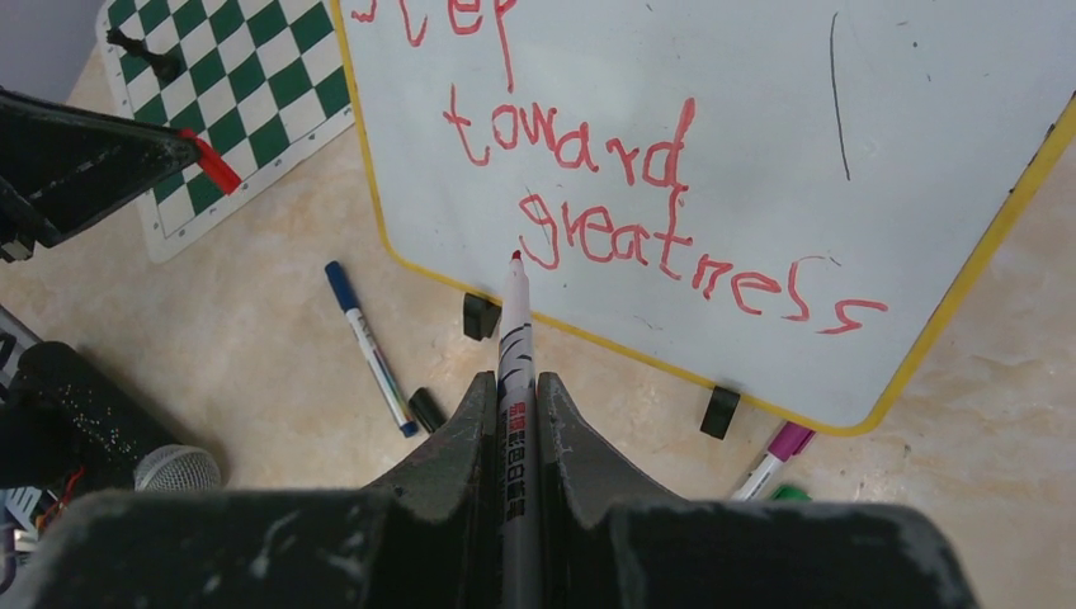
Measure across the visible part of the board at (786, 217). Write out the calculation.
Actual span ≈ 30.5 cm
Edges: (378, 217), (1016, 217)
Span in the image = 1016 - 378 = 638 px
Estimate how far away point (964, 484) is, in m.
0.263
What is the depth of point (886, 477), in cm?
27.4
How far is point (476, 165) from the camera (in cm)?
28.2
